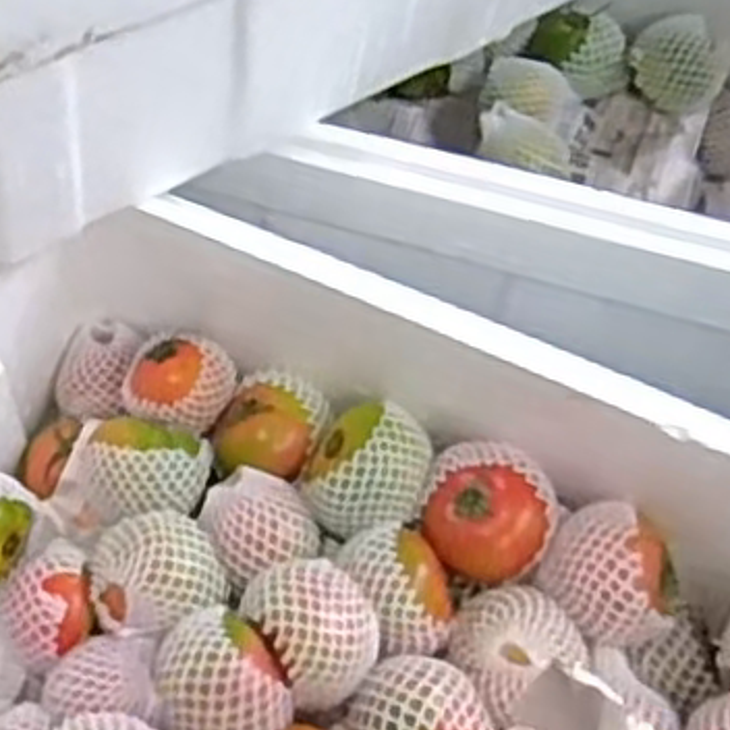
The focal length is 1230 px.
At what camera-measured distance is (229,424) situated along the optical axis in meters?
0.662

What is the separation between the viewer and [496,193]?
691 mm

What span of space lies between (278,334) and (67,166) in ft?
0.539

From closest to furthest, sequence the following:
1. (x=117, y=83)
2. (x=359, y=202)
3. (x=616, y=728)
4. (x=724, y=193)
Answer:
(x=616, y=728) < (x=117, y=83) < (x=359, y=202) < (x=724, y=193)

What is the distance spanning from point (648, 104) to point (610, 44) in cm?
5.1

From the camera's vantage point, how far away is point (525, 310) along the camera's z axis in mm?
711

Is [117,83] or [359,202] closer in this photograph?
[117,83]

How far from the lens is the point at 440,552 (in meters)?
0.621

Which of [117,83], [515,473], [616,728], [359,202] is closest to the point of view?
[616,728]

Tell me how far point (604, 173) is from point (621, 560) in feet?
1.062

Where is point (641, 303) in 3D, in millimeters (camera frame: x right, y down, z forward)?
(148, -35, 694)

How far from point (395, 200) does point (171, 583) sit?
9.58 inches

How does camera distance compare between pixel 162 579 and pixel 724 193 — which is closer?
pixel 162 579

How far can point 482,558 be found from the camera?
2.027 feet

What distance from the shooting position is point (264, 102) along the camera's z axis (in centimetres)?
62.1

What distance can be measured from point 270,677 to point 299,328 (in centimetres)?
18.6

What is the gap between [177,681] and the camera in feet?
1.833

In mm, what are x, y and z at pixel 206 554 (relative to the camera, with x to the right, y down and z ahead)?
(-76, 90, 596)

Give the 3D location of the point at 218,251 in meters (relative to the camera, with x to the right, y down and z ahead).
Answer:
(-0.078, -0.060, 0.655)

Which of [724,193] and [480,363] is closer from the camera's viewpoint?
[480,363]

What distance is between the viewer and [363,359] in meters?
0.655

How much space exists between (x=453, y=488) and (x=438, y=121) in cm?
31.3

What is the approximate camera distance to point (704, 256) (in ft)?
2.214
